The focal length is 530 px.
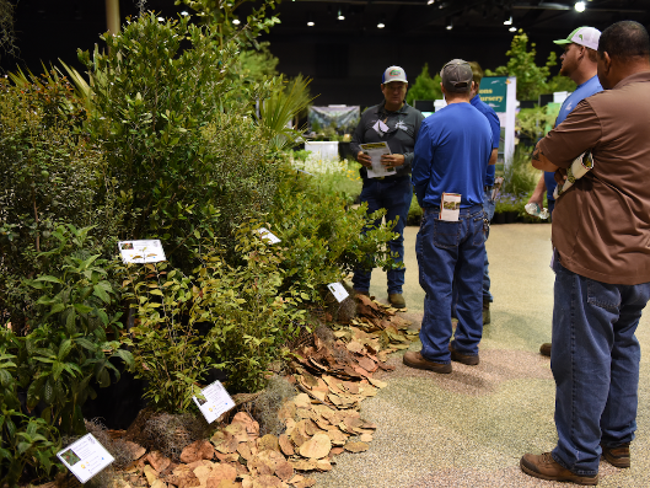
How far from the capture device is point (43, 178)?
1985mm

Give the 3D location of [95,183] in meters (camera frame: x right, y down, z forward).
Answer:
(-0.90, -0.24, 2.05)

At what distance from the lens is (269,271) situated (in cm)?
241

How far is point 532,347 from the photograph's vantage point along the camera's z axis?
335 centimetres

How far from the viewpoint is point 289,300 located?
2487 millimetres

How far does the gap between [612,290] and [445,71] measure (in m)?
1.48

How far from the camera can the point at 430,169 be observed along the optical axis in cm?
289

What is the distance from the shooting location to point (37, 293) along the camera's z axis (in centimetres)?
192

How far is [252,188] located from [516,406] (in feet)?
5.49

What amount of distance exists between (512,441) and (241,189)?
1.67 metres

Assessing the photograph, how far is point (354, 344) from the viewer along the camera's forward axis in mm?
3090

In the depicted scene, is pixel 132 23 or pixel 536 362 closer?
pixel 132 23

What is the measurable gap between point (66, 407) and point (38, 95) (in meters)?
1.31

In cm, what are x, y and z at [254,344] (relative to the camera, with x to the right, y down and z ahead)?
(-29, 42, 218)

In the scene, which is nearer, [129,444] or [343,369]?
[129,444]

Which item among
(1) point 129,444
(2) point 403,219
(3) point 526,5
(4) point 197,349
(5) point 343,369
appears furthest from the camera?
(3) point 526,5

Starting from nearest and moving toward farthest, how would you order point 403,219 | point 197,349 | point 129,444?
1. point 129,444
2. point 197,349
3. point 403,219

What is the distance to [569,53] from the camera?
9.34ft

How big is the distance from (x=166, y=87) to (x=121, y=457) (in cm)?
147

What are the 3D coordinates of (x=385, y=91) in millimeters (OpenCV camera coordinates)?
(434, -1101, 3850)

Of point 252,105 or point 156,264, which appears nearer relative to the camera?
point 156,264

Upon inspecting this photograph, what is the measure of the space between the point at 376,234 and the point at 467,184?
783 mm

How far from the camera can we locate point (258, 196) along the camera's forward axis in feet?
8.93
